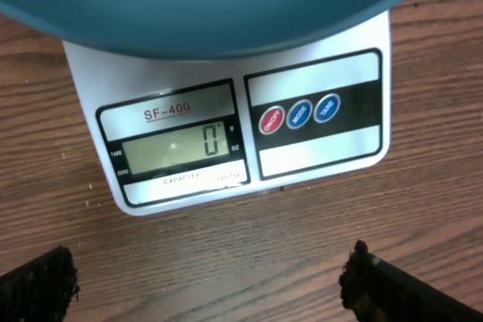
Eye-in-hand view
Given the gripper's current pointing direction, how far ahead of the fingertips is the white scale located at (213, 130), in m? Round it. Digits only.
0.07
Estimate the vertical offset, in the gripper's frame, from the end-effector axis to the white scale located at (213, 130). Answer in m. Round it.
0.02 up
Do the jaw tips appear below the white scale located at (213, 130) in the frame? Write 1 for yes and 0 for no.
1
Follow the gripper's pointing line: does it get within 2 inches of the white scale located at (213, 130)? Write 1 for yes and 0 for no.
1
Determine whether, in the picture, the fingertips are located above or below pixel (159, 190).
below
